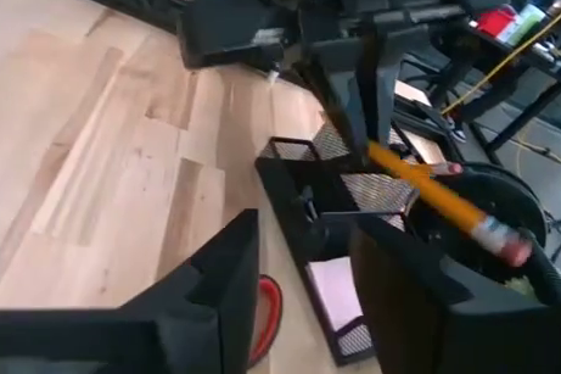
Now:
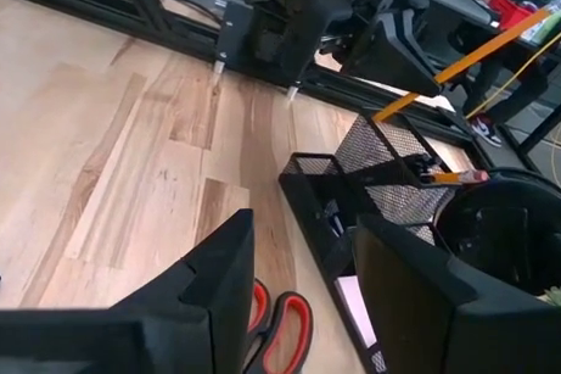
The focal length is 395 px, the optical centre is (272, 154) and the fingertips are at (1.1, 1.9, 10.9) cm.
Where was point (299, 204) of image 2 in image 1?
[275, 188]
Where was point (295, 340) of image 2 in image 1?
[264, 323]
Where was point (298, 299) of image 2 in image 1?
[270, 282]
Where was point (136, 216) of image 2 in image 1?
[108, 193]
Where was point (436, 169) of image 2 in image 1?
[411, 160]
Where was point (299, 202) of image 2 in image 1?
[275, 186]
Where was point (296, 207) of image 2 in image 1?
[271, 191]
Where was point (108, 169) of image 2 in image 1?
[80, 144]
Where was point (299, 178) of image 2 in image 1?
[276, 162]
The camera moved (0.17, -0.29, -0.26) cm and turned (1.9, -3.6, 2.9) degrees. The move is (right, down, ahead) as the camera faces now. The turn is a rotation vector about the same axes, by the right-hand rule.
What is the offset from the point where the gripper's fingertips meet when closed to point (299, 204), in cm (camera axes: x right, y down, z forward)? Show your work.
In image 1: (275, 188)
Lens distortion: small
With the camera's turn undone = (275, 188) rotated by (-1.9, 3.6, -2.9) degrees = (302, 201)
Parallax in x = 302 − 299 = 3 px, too small to triangulate
Depth by eye ≈ 36.9 cm
Right of the camera = (x − centre x) × depth / focal length = (299 − 272) × 36.9 / 395 = 2.5 cm
Down from the camera = (y − centre y) × depth / focal length = (204 − 154) × 36.9 / 395 = 4.7 cm
From the fingertips = (right, down, depth) − fingertips = (2.5, 4.7, 36.9) − (1.1, 1.9, 10.9) = (1.4, 2.8, 26.0) cm
Would the fingertips close on that exact spot? no
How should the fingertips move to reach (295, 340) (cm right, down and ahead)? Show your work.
In image 1: (264, 323)
Lens distortion: small
With the camera's turn undone = (264, 323) rotated by (-1.9, 3.6, -2.9) degrees = (298, 339)
Parallax in x = 298 − 295 = 3 px, too small to triangulate
Depth by eye ≈ 28.0 cm
Right of the camera = (x − centre x) × depth / focal length = (295 − 272) × 28.0 / 395 = 1.6 cm
Down from the camera = (y − centre y) × depth / focal length = (340 − 154) × 28.0 / 395 = 13.2 cm
From the fingertips = (right, down, depth) − fingertips = (1.6, 13.2, 28.0) − (1.1, 1.9, 10.9) = (0.5, 11.3, 17.1) cm
Would the fingertips close on that exact spot? no
